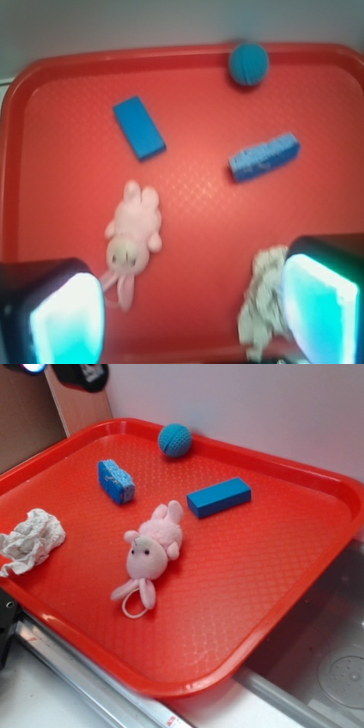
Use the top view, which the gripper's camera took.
The blue block located at (139,127) is roughly 29mm across.
Looking at the crumpled white cloth located at (263,304) and the blue block located at (139,127), the one further back is the blue block.
Physically, the speckled blue sponge chunk located at (265,156) is about 70mm in length.
The real-world length of the blue block located at (139,127) comes to approximately 63mm.
Between the teal knitted ball located at (248,64) and the pink plush toy located at (134,237), the nearer to the camera turns out to be the pink plush toy.
